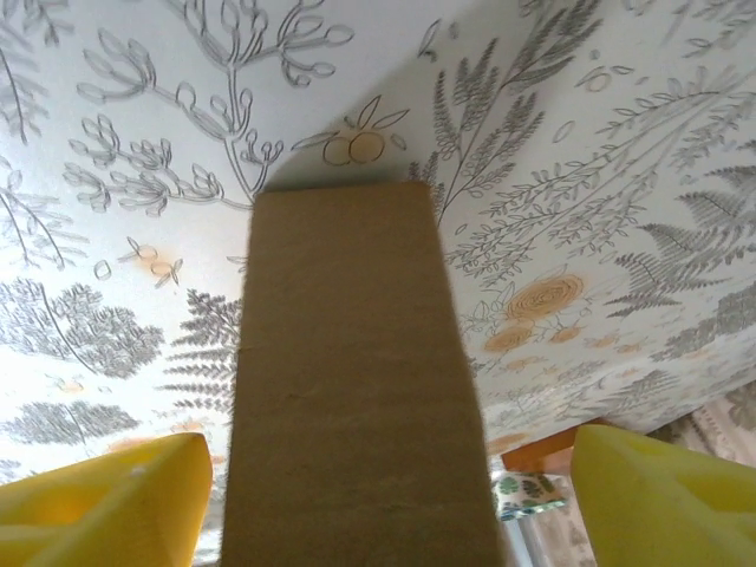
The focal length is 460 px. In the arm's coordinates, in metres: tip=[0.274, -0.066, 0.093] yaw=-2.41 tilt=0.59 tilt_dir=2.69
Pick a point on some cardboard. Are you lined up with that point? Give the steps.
Cardboard: at (358, 466)
Going straight down, the gripper lands at: (337, 248)
Error right in the picture ~ -0.008 m (as if seen from straight overhead; perspective puts the point's pixel right of the landing spot)
Error up in the picture ~ 0.010 m (as if seen from straight overhead; perspective puts the point's pixel below the landing spot)
Picture right, in the arm's axes = (cos(yaw), sin(yaw)) = (cos(-2.41), sin(-2.41)) = (-0.744, -0.668)
Picture up, in the arm's axes = (-sin(yaw), cos(yaw)) = (0.668, -0.744)
Move = error right * picture right + error up * picture up = -0.008 * (-0.744, -0.668) + 0.010 * (0.668, -0.744) = (0.013, -0.002) m
New position = tip + move = (0.274, -0.066) + (0.013, -0.002) = (0.287, -0.068) m
Length of the move = sqrt(0.013**2 + (-0.002)**2) = 0.013 m
Lined up (within 0.02 m)? 0.013 < 0.02, so yes
